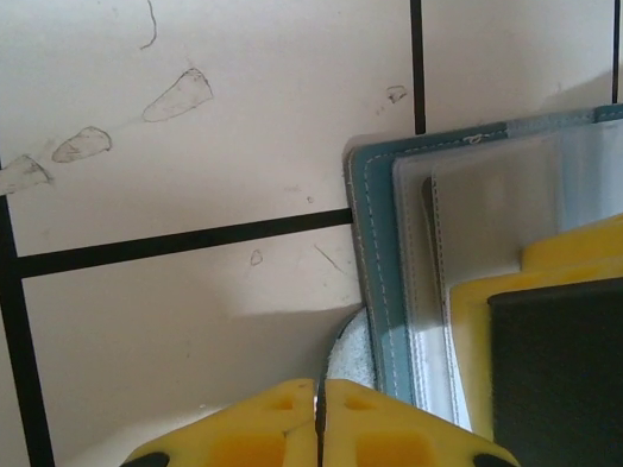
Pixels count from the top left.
Input: What's the camera depth reading for the card holder at (378,264) (meters)? Roughly is fine.
Output: 0.12
Input: What's the range from the camera to the spot at pixel (176,435) (meters)? Roughly is fine.
Output: 0.07
Input: What's farther from the viewpoint: the spot at pixel (258,166) or the spot at pixel (528,70)?
Output: spot at pixel (528,70)
Input: Is the camera more than 0.2 metres away from the spot at pixel (117,397)? True or false?
Output: false
Input: What's the z-distance of the spot at pixel (426,194) from the camera (meters)? Roughly is fine.
Output: 0.12
Input: In this picture, how far from the camera is the spot at pixel (346,424) (meters)? Roughly is fine.
Output: 0.07
